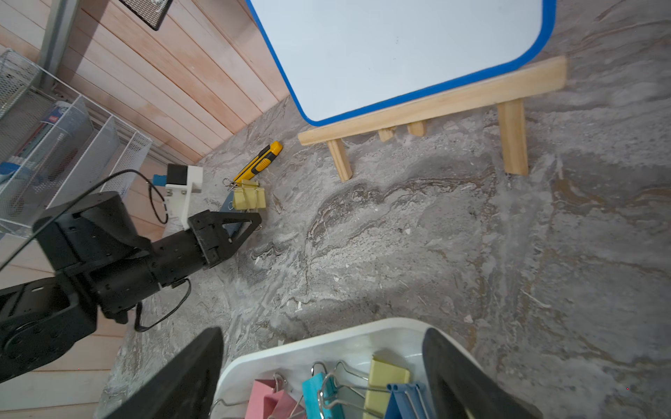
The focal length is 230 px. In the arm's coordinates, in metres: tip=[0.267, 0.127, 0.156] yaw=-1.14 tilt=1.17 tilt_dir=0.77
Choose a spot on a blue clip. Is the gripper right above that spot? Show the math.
Blue clip: pixel (406, 395)
Spot straight below the gripper: (434, 357)
Gap right in the image ≈ -0.012 m
Gap up in the image ≈ -0.021 m
Image right, in the arm's axes = (cos(yaw), sin(yaw)) = (cos(-1.14), sin(-1.14)) = (0.418, -0.909)
Image up, in the arm's axes = (-sin(yaw), cos(yaw)) = (0.909, 0.418)
Move = gap right × image right + gap up × image up = -0.012 × (0.418, -0.909) + (-0.021) × (0.909, 0.418) = (-0.024, 0.002) m
New position = tip + move = (0.267, 0.127) + (-0.024, 0.002) = (0.243, 0.129) m
Length of the move = √((-0.024)² + 0.002²) = 0.024 m
Lined up (within 0.02 m)? 0.024 ≥ 0.02, so no
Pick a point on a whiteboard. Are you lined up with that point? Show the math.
Whiteboard: pixel (362, 56)
Spot straight below the gripper: (434, 357)
Gap right in the image ≈ 0.029 m (measured in the arm's xy plane; from this camera angle, the point appears left of the landing spot)
Gap up in the image ≈ 0.205 m
Image right, in the arm's axes = (cos(yaw), sin(yaw)) = (cos(-1.14), sin(-1.14)) = (0.418, -0.909)
Image up, in the arm's axes = (-sin(yaw), cos(yaw)) = (0.909, 0.418)
Move = gap right × image right + gap up × image up = 0.029 × (0.418, -0.909) + 0.205 × (0.909, 0.418) = (0.198, 0.059) m
New position = tip + move = (0.267, 0.127) + (0.198, 0.059) = (0.465, 0.186) m
Length of the move = √(0.198² + 0.059²) = 0.207 m
Lined up (within 0.02 m)? 0.207 ≥ 0.02, so no
